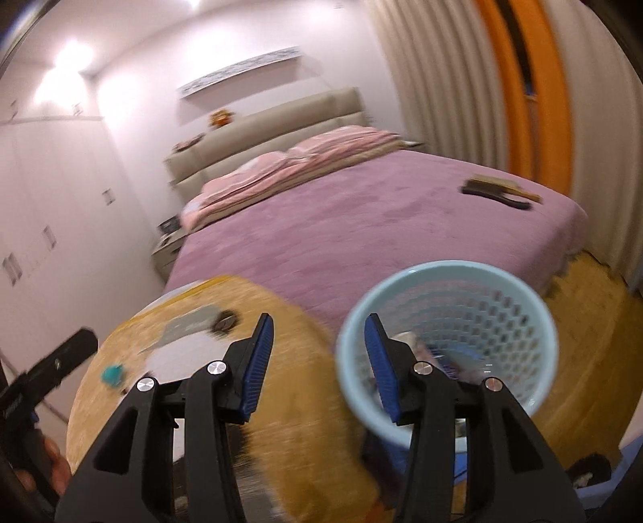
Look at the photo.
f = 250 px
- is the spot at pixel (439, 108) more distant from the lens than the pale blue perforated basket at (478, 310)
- yes
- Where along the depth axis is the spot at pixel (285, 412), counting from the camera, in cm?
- I'd estimate 20.6 cm.
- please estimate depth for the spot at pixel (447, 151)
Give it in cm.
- The depth is 183.7 cm.
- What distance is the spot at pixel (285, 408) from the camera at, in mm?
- The depth is 210 mm.
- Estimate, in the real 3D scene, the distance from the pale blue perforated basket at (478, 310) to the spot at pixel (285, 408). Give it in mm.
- approx 311 mm
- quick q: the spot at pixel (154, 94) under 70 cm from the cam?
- no
